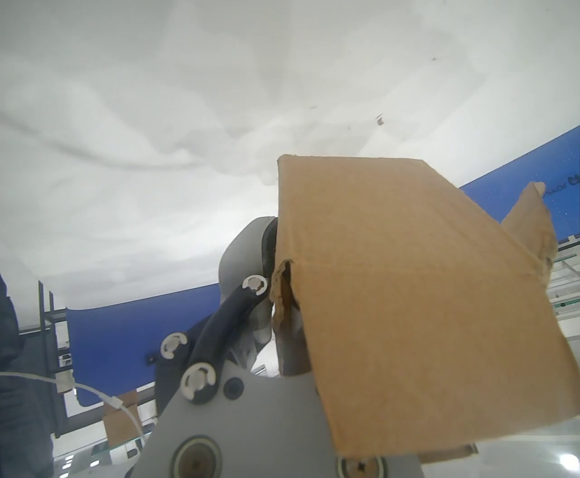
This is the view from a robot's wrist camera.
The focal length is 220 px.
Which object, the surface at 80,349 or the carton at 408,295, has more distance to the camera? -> surface at 80,349
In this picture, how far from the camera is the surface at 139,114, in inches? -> 3.5
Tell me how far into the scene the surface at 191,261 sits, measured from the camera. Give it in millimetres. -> 320
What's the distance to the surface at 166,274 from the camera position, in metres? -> 0.342
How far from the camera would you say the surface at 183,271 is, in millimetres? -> 362
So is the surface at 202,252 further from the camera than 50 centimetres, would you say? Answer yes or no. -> no
